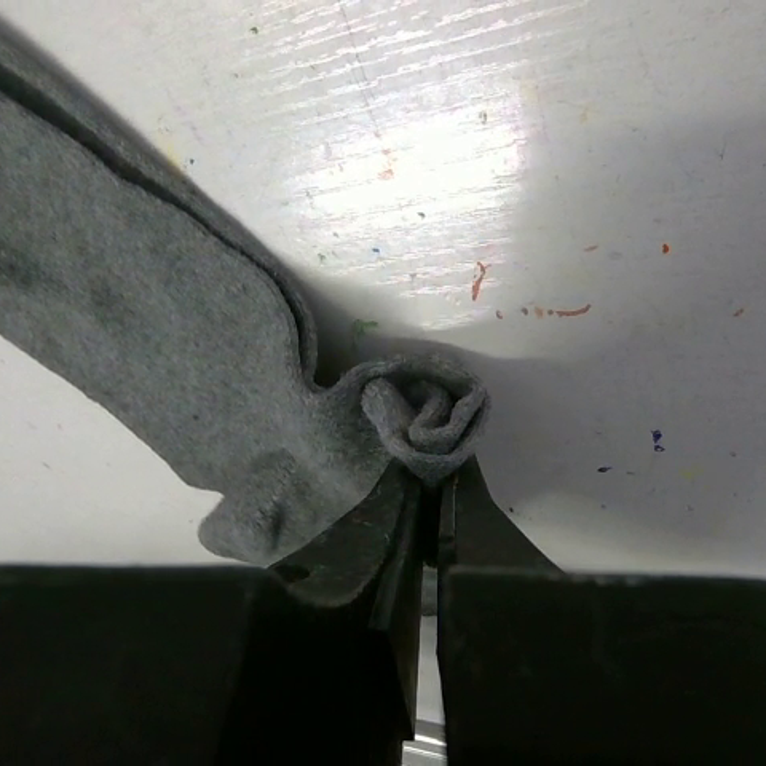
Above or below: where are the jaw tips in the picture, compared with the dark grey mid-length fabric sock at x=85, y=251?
below
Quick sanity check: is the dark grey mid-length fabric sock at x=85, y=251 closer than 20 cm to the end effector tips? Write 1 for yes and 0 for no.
1
